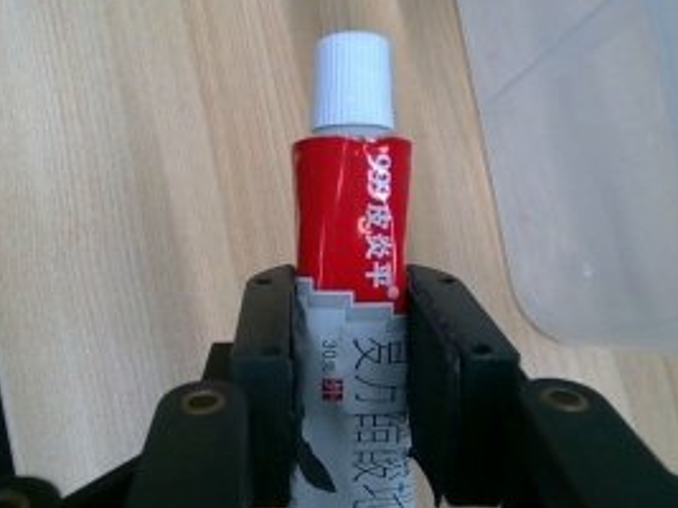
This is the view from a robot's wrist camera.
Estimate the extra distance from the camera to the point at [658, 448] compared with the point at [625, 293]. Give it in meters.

The distance from the camera to the point at [658, 448] exceeds that to the point at [625, 293] by 0.056m.

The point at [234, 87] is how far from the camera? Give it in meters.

Along the camera's viewing axis, the point at [234, 87] is 0.195m out.

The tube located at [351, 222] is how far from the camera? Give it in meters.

The tube located at [351, 222] sits 0.087m from the camera.

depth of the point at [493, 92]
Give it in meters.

Relative to the camera, the point at [493, 92] sits at a depth of 0.201m.

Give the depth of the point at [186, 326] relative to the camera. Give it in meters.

The camera is separated from the point at [186, 326] by 0.182m.

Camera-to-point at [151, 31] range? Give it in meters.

In camera coordinates, the point at [151, 31] has a depth of 0.191m.

